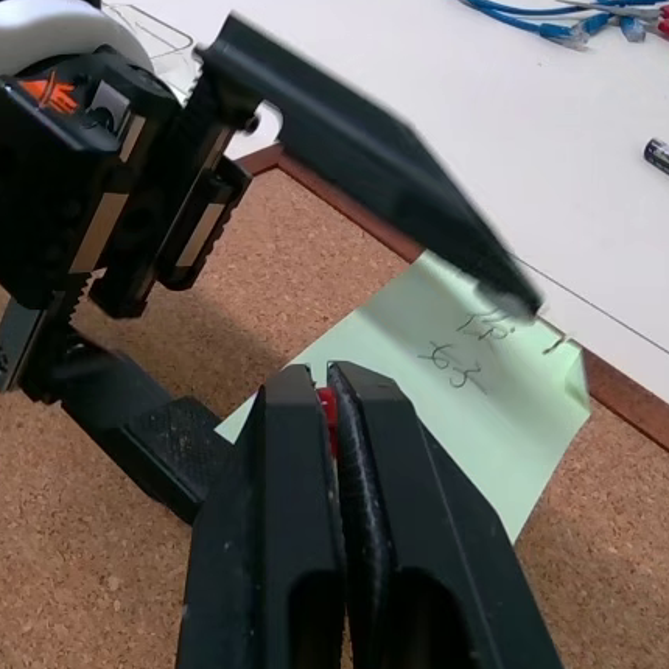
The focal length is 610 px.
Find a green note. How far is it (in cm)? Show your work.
Pixel: (495, 383)
Endpoints: (369, 302), (561, 456)
Span in the image = √((561 - 369)² + (456 - 302)²) = 246 px
True span ≈ 5.2 cm
Distance = focal length · true span / span in the image = 610 · 5.2 / 246 = 12.9 cm
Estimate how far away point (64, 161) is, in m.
0.11
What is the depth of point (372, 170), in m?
0.12
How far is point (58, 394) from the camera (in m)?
0.15
